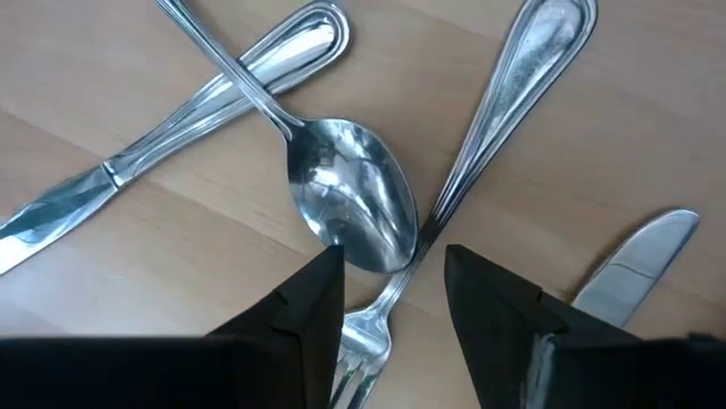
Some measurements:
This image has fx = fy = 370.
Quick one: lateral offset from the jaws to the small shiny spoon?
1.5 centimeters to the left

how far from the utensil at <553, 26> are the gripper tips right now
8.4 centimeters

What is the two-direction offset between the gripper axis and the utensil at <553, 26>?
4.6 centimeters to the right, then 6.7 centimeters up

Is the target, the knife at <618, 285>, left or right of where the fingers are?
right

